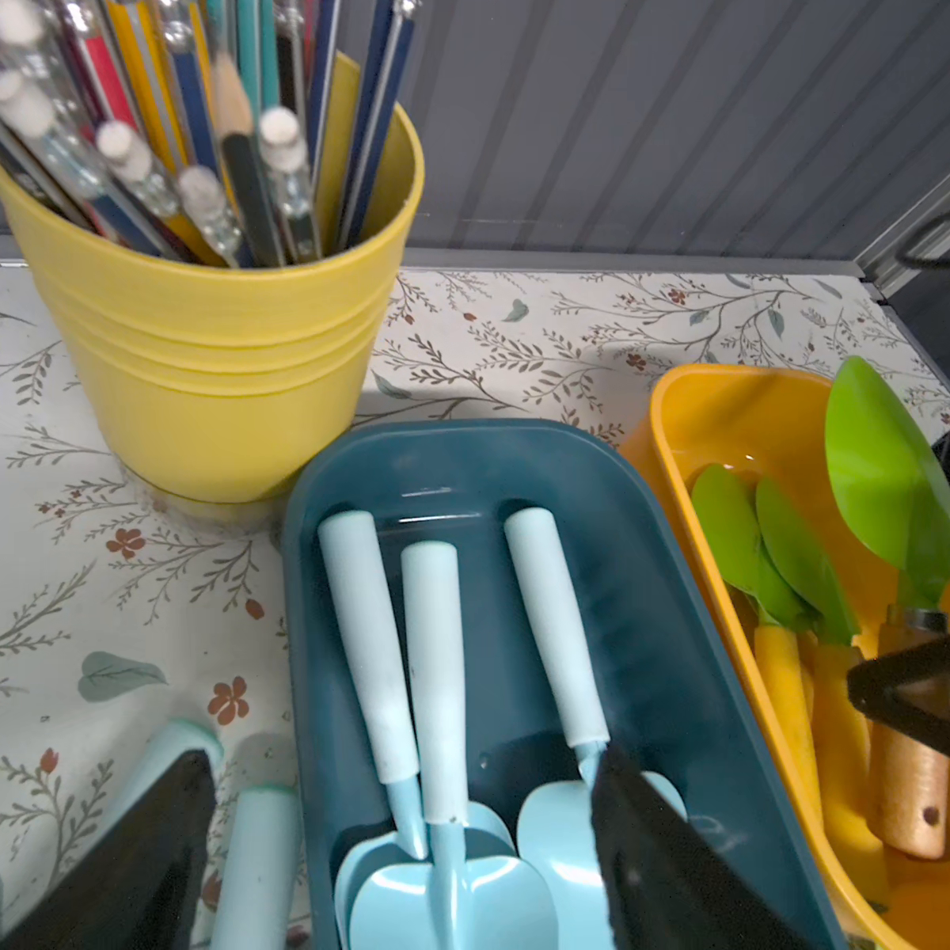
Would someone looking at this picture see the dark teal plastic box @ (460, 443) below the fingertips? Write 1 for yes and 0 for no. 0
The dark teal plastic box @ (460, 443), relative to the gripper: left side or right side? right
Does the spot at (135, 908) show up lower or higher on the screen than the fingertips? lower
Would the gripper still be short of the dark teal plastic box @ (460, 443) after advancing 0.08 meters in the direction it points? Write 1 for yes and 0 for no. 1
